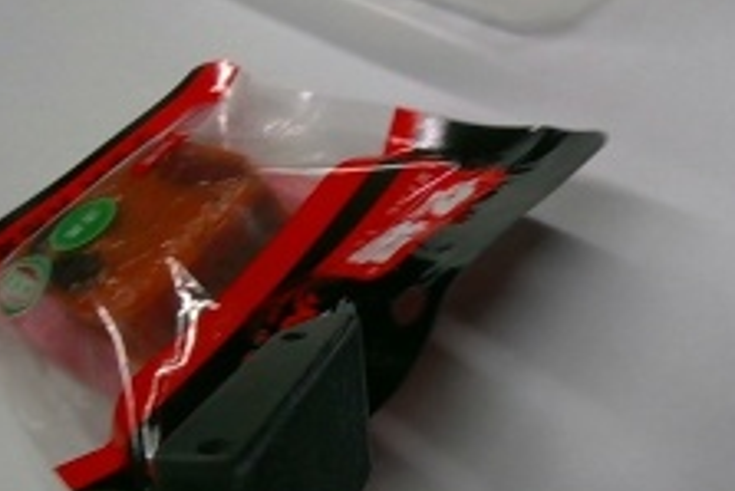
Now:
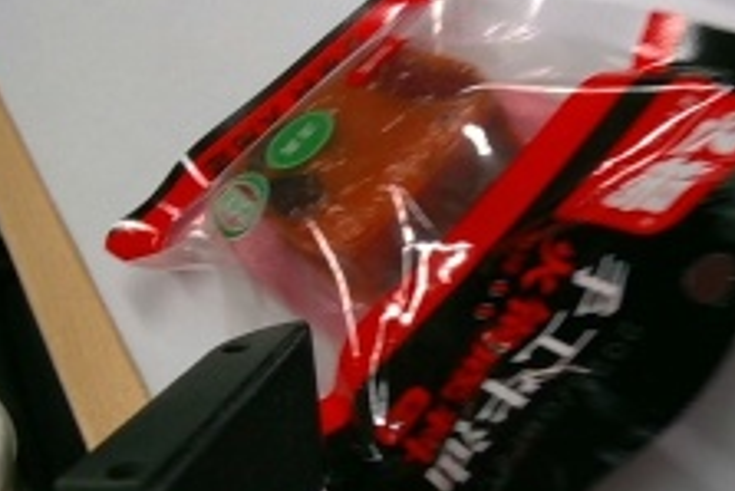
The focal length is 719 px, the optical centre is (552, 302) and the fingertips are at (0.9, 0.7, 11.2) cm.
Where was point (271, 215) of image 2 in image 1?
[52, 292]
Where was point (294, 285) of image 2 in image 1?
[75, 351]
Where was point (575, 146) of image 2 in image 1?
[330, 217]
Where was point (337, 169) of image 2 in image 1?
[118, 248]
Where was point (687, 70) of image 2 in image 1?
[427, 154]
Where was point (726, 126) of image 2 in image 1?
[445, 195]
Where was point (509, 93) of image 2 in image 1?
[275, 176]
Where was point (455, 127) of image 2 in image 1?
[227, 206]
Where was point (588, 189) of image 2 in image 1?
[340, 251]
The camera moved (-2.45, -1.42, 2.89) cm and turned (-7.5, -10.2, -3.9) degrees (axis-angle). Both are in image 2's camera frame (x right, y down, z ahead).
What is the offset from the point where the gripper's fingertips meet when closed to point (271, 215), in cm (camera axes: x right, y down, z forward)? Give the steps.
Match in image 1: (52, 292)
Lens distortion: too large to triangulate
Depth ≈ 16.3 cm
Right of the camera = (x - centre x) * depth / focal length = (271 - 552) * 16.3 / 719 = -6.4 cm
Down from the camera = (y - centre y) * depth / focal length = (215 - 302) * 16.3 / 719 = -2.0 cm
Offset = (right, down, depth) - fingertips = (-6.4, -2.0, 16.3) - (0.9, 0.7, 11.2) = (-7.3, -2.7, 5.1) cm
Between the fingers? no
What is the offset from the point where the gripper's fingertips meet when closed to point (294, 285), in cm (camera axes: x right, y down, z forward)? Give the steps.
Match in image 1: (75, 351)
Lens distortion: small
Without the rotation = (75, 351) rotated by (7.5, 10.2, 3.9) degrees = (242, 231)
Shift in y = 231 - 285 = -54 px
Pixels from centre = 231 - 302 = -71 px
Depth = (focal length * move down - pixels from centre * move ahead) / shift = (719 * (-1.42) - (-71) * 2.89) / (-54) = (-1020.98 - (-205.19)) / (-54) = -815.79 / (-54) = 15.1 cm
Right of the camera = (x - centre x) * depth / focal length = (294 - 552) * 15.1 / 719 = -5.4 cm
Down from the camera = (y - centre y) * depth / focal length = (285 - 302) * 15.1 / 719 = -0.4 cm
Offset = (right, down, depth) - fingertips = (-5.4, -0.4, 15.1) - (0.9, 0.7, 11.2) = (-6.3, -1.1, 3.9) cm
Between the fingers? no
